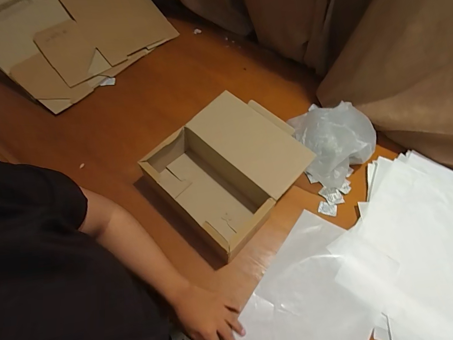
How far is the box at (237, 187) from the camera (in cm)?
63.3
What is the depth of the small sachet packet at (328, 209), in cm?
63.9
